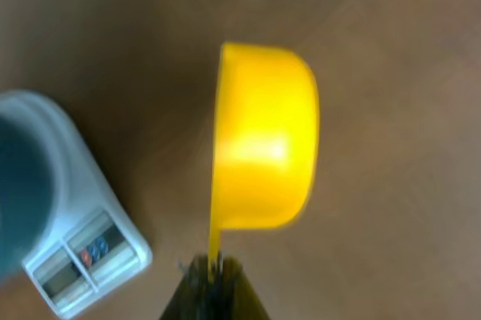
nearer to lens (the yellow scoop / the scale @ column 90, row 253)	the yellow scoop
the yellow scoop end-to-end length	5.8 centimetres
